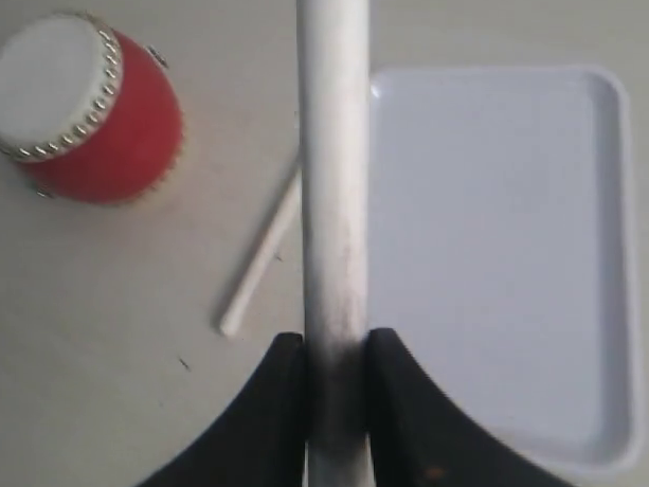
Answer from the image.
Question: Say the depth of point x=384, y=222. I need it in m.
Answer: 0.388 m

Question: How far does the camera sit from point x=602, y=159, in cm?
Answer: 35.7 cm

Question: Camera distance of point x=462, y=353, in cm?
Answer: 34.5 cm

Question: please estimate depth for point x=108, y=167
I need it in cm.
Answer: 39.3 cm

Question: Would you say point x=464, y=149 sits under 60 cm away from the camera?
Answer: yes

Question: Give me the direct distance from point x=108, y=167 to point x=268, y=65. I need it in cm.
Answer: 16.8 cm

